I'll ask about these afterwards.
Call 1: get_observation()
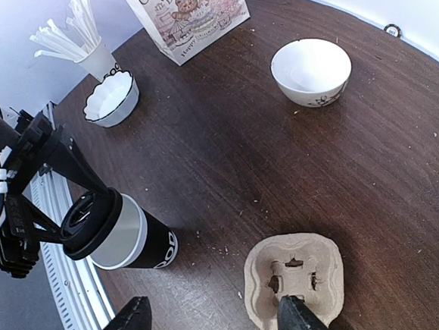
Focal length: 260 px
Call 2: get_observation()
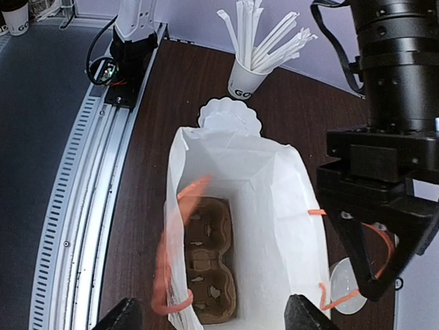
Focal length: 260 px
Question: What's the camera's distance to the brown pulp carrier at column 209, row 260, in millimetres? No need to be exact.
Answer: 415 millimetres.

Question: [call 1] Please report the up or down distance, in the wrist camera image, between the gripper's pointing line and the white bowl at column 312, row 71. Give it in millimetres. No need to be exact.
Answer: 91 millimetres up.

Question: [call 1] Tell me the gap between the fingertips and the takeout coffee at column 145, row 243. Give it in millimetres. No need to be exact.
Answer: 191 millimetres.

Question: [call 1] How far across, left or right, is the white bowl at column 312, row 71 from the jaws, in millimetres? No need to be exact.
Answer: 161 millimetres right.

